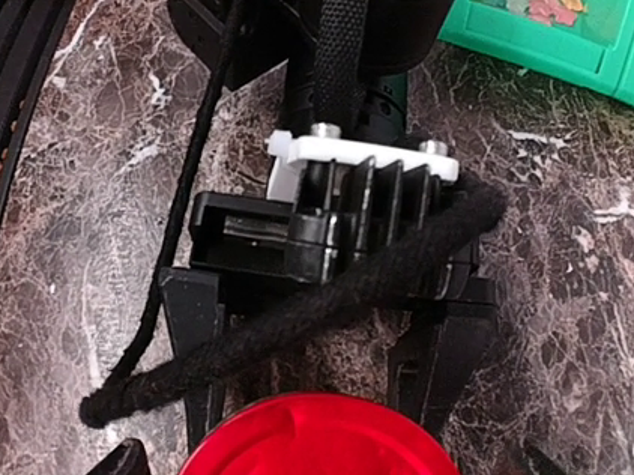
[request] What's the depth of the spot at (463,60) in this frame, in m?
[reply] 0.319 m
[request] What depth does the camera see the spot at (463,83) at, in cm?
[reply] 31.0 cm
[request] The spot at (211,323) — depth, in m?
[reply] 0.157 m
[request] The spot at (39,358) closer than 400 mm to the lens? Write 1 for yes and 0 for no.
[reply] 1
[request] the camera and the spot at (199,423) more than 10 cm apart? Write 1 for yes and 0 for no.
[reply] 1
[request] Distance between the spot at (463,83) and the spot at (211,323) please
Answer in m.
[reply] 0.235 m
